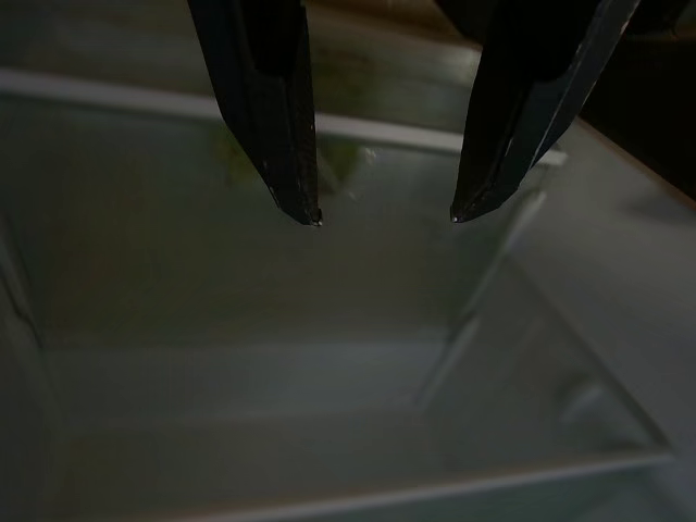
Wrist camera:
Tell me which of the surface at (633, 460) and the surface at (307, 172) sits nearer to the lens. Answer in a sentence.
=> The surface at (307, 172) is the nearer one.
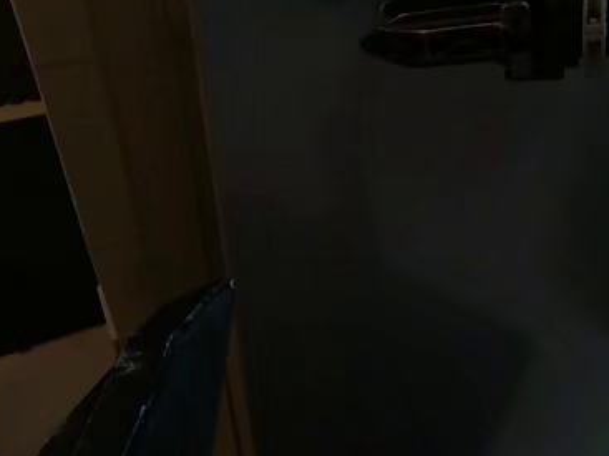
Tell me which of the surface at (380, 216) and the surface at (218, 163) sits nearer to the lens. Answer in a sentence.
=> The surface at (218, 163) is the nearer one.
